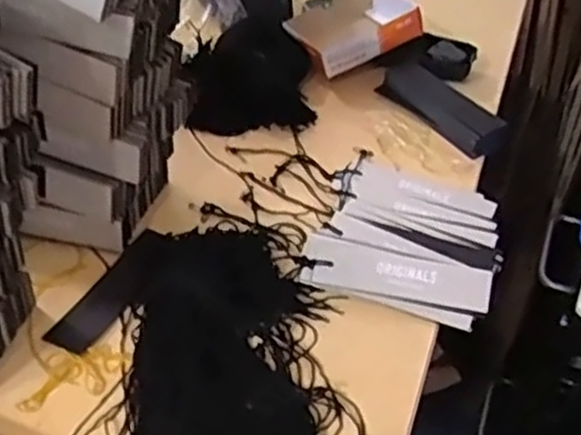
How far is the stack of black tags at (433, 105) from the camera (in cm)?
70.0
